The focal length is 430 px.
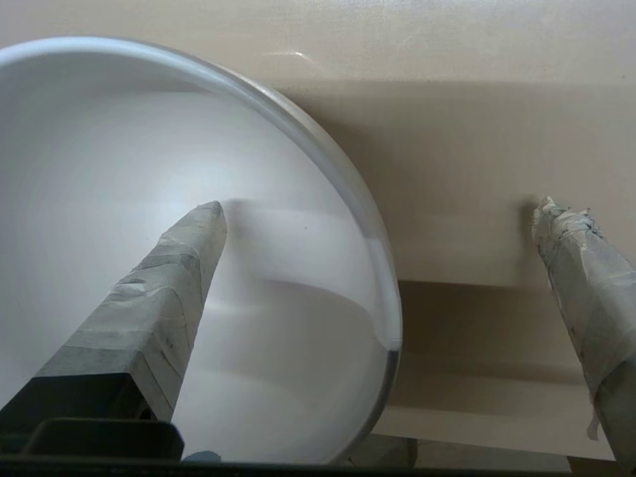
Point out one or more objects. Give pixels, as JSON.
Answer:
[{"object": "dish", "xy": [88, 199]}, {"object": "bare counter", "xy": [520, 120]}]

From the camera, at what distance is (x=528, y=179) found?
0.24 metres

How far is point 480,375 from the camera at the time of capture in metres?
0.18

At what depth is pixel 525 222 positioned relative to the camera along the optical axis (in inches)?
9.82

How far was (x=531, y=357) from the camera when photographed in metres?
0.17

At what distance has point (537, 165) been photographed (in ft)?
0.77
